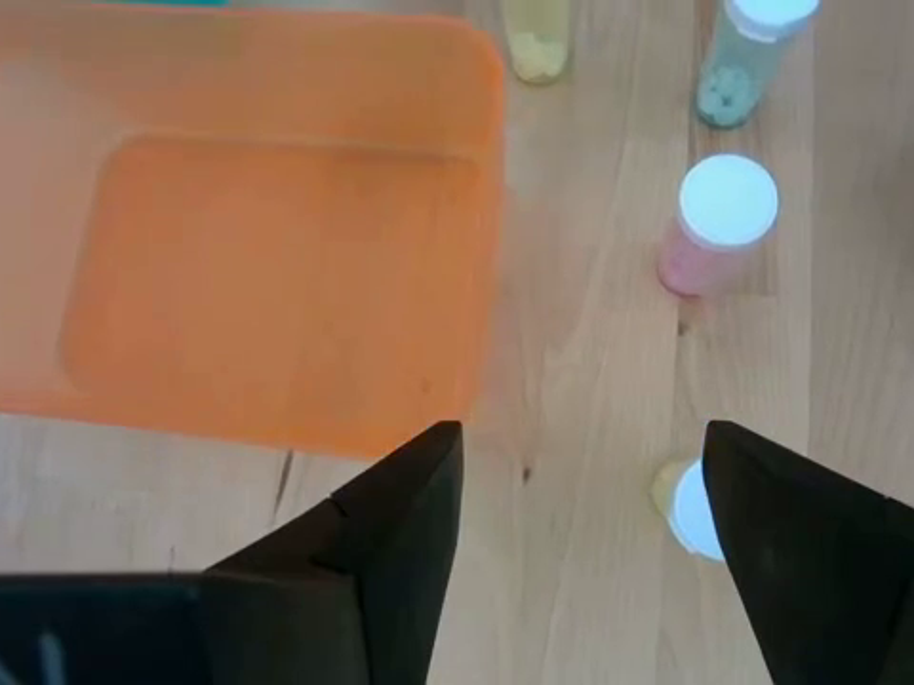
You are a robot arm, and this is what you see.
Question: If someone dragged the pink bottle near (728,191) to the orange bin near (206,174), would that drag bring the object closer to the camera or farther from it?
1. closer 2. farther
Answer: 2

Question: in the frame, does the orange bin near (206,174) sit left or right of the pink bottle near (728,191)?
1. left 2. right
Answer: 1

